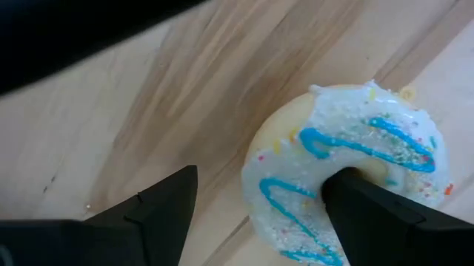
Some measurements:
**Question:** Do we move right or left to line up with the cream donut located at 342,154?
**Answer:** Right

